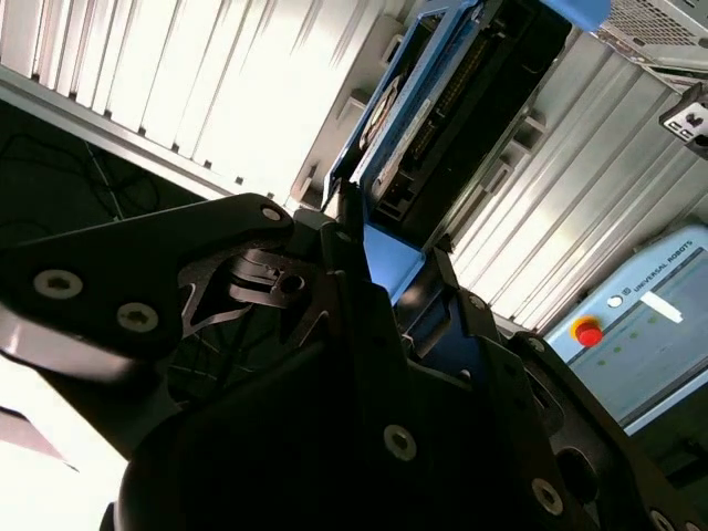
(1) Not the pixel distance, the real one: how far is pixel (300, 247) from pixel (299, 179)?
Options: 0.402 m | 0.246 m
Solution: 0.402 m
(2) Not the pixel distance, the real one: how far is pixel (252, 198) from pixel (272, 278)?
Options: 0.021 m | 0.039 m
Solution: 0.021 m
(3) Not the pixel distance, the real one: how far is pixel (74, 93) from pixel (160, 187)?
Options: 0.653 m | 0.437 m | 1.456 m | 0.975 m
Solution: 0.975 m
